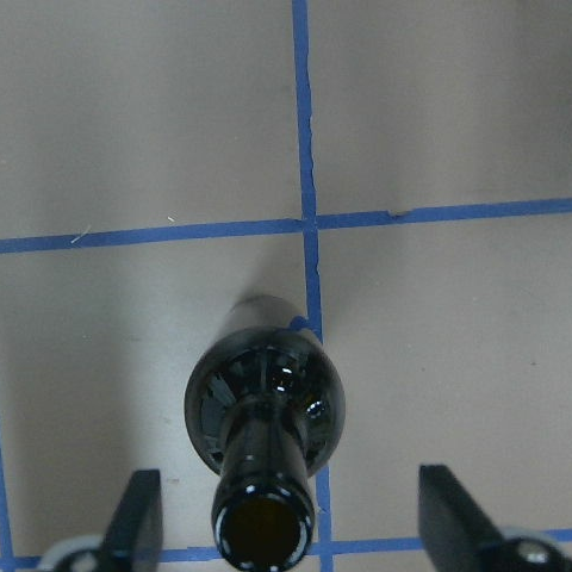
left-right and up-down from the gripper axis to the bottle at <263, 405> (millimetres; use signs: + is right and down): -6, -8
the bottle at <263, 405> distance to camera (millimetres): 213
